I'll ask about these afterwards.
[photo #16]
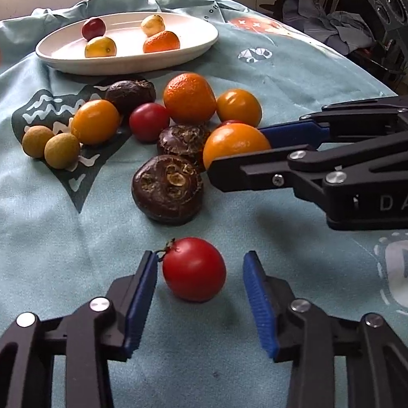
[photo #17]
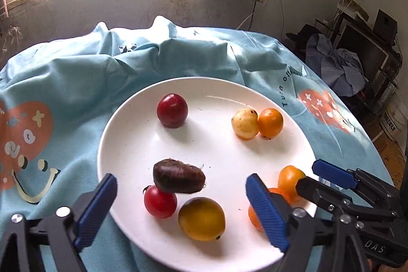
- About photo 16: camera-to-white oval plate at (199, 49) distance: 25.6 centimeters
